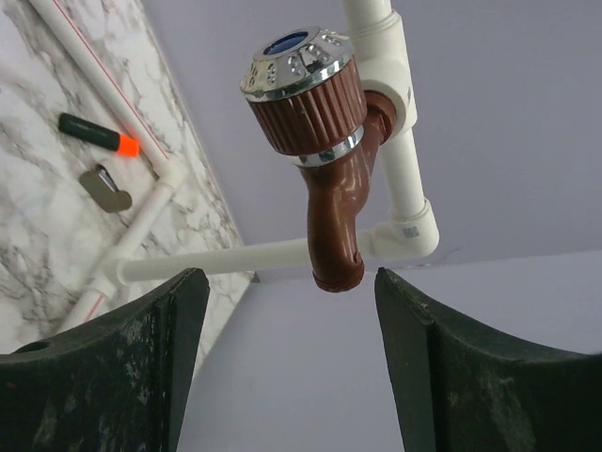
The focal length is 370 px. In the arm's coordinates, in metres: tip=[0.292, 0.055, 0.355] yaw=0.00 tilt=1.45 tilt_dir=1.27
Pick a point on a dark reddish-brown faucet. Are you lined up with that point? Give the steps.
Dark reddish-brown faucet: pixel (314, 112)
Going straight down, the gripper lands at: (289, 277)
Error right in the picture ≈ -0.046 m, ignoring height (the point only appears right of the landing spot because of the viewpoint)
Error up in the picture ≈ 0.038 m
Picture right, in the arm's axes = (cos(yaw), sin(yaw)) = (cos(0.00), sin(0.00)) = (1.000, 0.000)
Picture up, in the arm's axes = (-sin(yaw), cos(yaw)) = (0.000, 1.000)
Move = error right × picture right + error up × picture up = -0.046 × (1.000, 0.000) + 0.038 × (0.000, 1.000) = (-0.046, 0.038) m
Goal = tip + move = (0.292, 0.055) + (-0.046, 0.038) = (0.246, 0.093) m
Distance to move = √((-0.046)² + 0.038²) = 0.060 m
Lined up (within 0.02 m)? 0.060 ≥ 0.02, so no
